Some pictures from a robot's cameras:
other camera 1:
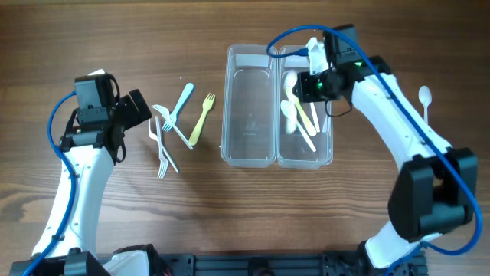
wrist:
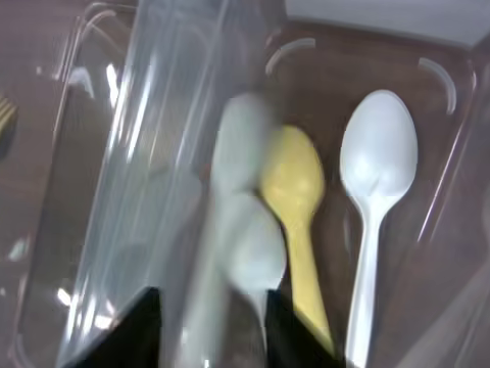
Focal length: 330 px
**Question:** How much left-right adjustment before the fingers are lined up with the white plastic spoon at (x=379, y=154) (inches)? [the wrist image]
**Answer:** Probably 3.5 inches to the right.

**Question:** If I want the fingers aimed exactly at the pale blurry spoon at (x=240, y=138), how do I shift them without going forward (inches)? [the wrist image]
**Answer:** 0.6 inches to the right and 0.5 inches up.

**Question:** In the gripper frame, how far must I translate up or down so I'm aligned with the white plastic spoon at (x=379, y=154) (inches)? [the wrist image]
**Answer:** I'd say 0.4 inches up.

